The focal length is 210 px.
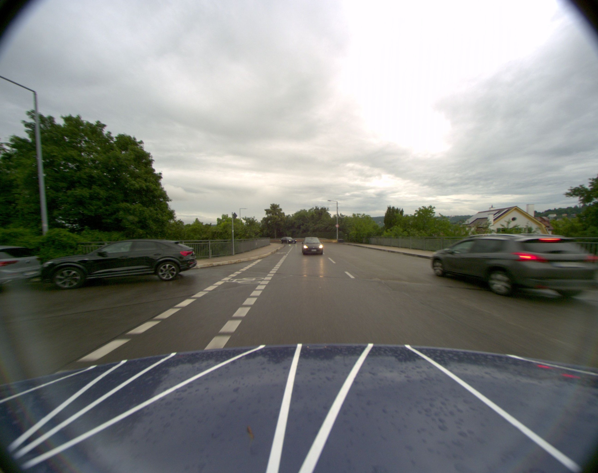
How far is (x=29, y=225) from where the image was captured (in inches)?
423

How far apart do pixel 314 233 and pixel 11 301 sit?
163ft

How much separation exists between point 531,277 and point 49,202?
61.2 ft

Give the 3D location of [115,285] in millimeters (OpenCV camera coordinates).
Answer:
(-6868, 1727, 7810)

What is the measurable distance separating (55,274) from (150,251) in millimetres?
2596

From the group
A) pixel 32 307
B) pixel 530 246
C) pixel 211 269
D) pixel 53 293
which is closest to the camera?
pixel 530 246

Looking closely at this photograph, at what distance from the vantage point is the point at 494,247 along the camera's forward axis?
225 inches

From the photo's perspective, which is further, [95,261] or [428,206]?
[428,206]

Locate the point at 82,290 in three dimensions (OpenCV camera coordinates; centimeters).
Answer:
(-737, 174, 711)

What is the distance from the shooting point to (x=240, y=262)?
13254mm

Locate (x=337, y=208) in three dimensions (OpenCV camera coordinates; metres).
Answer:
(7.54, -6.09, 42.11)

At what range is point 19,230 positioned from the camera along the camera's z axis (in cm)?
1043

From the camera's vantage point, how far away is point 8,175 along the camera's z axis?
1093 cm

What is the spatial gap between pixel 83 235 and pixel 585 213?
138 ft

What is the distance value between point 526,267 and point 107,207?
1787 cm

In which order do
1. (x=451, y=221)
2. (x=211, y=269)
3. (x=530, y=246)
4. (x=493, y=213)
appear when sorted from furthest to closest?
(x=493, y=213) > (x=451, y=221) > (x=211, y=269) > (x=530, y=246)

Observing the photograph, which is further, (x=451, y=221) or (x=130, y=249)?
(x=451, y=221)

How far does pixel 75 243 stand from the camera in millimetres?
10182

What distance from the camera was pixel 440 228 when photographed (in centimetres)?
2966

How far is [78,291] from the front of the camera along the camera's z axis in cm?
690

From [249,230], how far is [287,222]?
2053 cm

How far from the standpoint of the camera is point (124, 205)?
11.6 m

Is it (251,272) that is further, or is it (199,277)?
(251,272)
